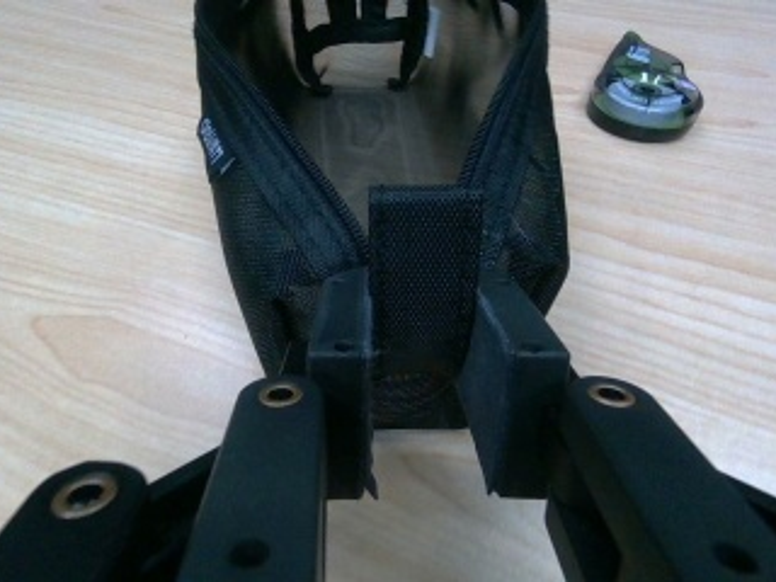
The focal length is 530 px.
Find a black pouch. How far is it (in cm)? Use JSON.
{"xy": [384, 170], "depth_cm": 22.1}
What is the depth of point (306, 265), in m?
0.099
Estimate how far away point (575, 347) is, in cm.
16.8
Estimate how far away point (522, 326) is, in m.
0.080
